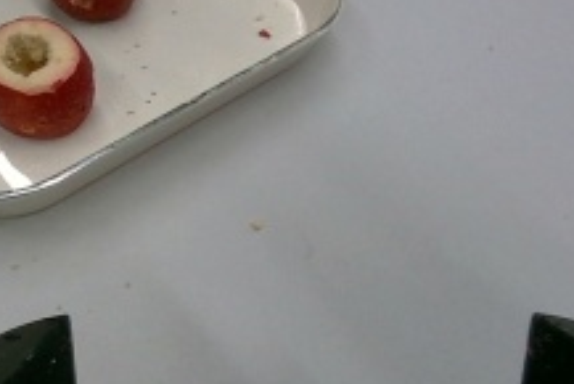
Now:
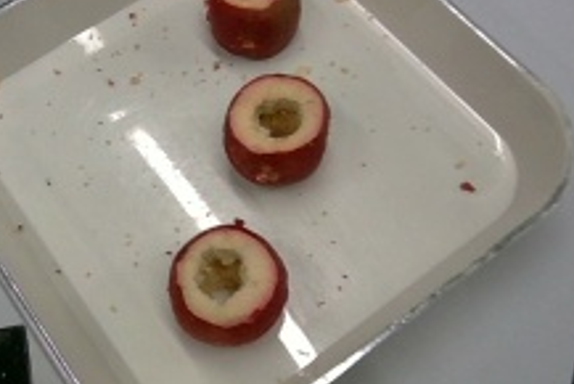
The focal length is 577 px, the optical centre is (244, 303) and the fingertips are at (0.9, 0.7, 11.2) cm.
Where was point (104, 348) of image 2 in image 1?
out of view
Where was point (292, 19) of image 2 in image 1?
out of view
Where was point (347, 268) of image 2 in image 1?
[156, 87]
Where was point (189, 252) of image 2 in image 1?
out of view
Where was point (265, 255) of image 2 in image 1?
[69, 41]
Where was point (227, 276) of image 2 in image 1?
[34, 59]
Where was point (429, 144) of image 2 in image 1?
[233, 1]
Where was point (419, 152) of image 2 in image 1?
[224, 6]
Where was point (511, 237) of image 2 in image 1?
[292, 46]
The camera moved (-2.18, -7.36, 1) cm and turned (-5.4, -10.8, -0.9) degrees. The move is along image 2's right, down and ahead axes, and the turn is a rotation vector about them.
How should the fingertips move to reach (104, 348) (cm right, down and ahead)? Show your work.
In image 1: out of view, so can't triangulate
Depth ≈ 15.7 cm
Right of the camera = (x - centre x) × depth / focal length = (104 - 244) × 15.7 / 577 = -3.8 cm
Down from the camera = (y - centre y) × depth / focal length = (348 - 303) × 15.7 / 577 = 1.2 cm
From the fingertips = (right, down, depth) - fingertips = (-3.8, 1.2, 15.7) - (0.9, 0.7, 11.2) = (-4.7, 0.5, 4.5) cm
Between the fingers? no
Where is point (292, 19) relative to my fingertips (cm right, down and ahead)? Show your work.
In image 1: out of view, so can't triangulate
Depth ≈ 17.6 cm
Right of the camera = (x - centre x) × depth / focal length = (292 - 244) × 17.6 / 577 = 1.5 cm
Down from the camera = (y - centre y) × depth / focal length = (19 - 303) × 17.6 / 577 = -8.7 cm
From the fingertips = (right, down, depth) - fingertips = (1.5, -8.7, 17.6) - (0.9, 0.7, 11.2) = (0.6, -9.4, 6.4) cm
Between the fingers? no
